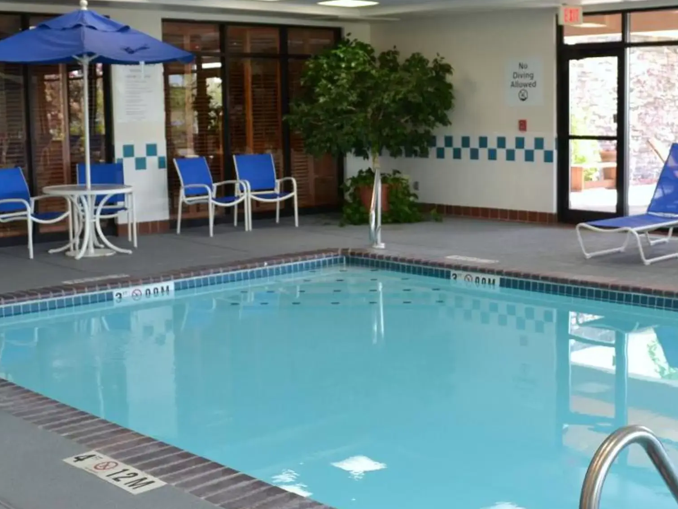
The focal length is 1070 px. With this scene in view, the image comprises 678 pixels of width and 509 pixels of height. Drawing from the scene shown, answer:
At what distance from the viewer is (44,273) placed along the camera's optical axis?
9194 mm

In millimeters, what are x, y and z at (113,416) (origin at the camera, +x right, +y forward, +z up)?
(-1151, 5718, -831)

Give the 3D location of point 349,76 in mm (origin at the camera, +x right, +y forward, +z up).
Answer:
(123, 12316, 2044)

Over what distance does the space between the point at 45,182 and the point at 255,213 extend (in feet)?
8.78

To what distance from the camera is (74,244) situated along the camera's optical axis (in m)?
10.4

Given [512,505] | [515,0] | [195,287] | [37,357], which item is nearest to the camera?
[512,505]

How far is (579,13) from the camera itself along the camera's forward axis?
434 inches

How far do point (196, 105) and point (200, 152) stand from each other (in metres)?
0.54

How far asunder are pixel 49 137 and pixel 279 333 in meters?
5.07

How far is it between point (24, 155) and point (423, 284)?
468 centimetres

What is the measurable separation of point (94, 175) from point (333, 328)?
4617 mm

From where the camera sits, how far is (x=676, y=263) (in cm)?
893

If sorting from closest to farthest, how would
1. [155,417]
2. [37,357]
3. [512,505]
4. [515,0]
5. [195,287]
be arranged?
1. [512,505]
2. [155,417]
3. [37,357]
4. [195,287]
5. [515,0]

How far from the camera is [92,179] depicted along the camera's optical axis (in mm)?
11270

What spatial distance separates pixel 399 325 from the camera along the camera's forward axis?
7.64 meters

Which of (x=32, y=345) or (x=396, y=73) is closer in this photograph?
(x=32, y=345)

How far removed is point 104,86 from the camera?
38.5 ft

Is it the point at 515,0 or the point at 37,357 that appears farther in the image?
the point at 515,0

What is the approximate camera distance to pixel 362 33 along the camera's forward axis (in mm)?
13824

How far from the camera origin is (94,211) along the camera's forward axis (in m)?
10.3

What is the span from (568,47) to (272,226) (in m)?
3.92

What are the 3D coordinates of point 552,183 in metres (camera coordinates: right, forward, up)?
(2.45, 12.15, 0.82)

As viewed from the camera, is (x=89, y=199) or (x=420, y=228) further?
(x=420, y=228)
